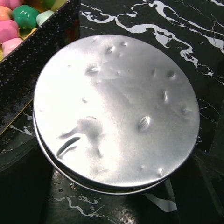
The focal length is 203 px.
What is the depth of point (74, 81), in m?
0.095
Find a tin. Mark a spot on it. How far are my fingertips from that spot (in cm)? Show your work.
Where the fingertips would meet: pixel (109, 138), depth ≈ 14.9 cm
Tin: pixel (116, 107), depth ≈ 9.2 cm
Forward = object depth - fingertip depth = 9.2 - 14.9 = -5.7 cm
Right of the fingertips ≈ 0.4 cm
Down from the fingertips ≈ -2.1 cm
Straight-line distance = sqrt(forward^2 + right^2 + down^2) = sqrt((-5.7)^2 + 0.4^2 + (-2.1)^2) = 6.1 cm
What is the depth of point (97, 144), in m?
0.085
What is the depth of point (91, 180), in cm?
7.9
